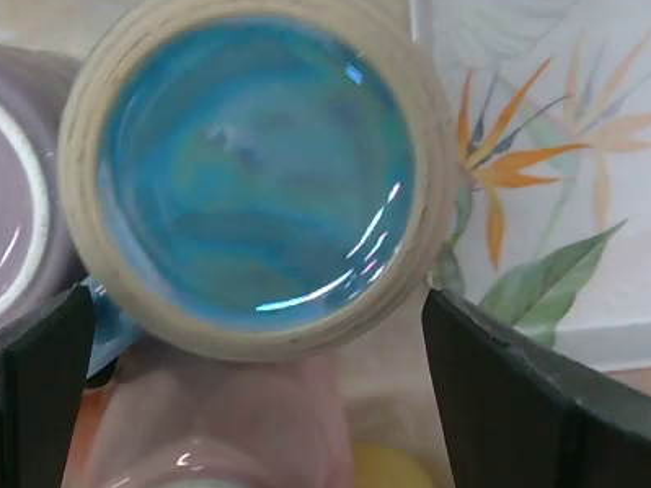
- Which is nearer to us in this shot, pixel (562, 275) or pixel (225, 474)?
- Going with pixel (225, 474).
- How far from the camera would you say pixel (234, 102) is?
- Estimated at 0.125 m.
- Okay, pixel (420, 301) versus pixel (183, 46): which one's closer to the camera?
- Pixel (183, 46).
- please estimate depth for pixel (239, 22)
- Somewhere near 0.122 m.
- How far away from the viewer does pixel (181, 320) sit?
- Approximately 0.134 m.
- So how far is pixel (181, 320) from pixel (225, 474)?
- It's about 0.039 m.
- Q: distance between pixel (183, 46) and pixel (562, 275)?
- Looks like 0.187 m.
